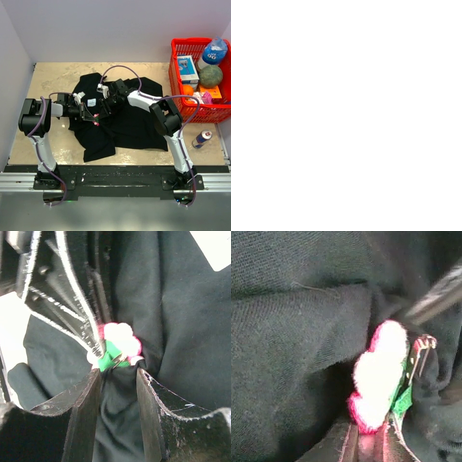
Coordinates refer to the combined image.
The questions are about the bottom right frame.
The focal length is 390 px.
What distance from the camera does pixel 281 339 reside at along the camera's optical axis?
0.097 meters

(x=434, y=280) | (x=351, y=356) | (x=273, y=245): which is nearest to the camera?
(x=273, y=245)

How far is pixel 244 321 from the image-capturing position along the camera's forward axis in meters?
0.088

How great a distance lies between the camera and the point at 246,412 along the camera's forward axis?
0.093 meters

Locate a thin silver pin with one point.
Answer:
(424,345)

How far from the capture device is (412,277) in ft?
0.574

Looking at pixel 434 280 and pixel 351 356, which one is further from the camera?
pixel 434 280

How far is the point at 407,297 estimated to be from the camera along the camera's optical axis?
169mm

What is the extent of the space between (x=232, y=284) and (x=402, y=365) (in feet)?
0.220

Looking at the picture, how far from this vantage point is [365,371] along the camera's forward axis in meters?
0.126

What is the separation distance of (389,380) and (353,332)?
2.0 cm

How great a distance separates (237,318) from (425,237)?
0.119 meters

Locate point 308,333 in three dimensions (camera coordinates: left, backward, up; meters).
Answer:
(0.010, -0.105, 0.003)

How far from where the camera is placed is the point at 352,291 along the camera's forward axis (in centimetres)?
12.9

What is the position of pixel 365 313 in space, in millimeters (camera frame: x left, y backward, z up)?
(-7, -134, 11)

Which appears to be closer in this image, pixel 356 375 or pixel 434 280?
pixel 356 375

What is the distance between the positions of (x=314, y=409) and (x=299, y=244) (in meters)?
0.049

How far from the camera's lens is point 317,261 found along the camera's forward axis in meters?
0.114
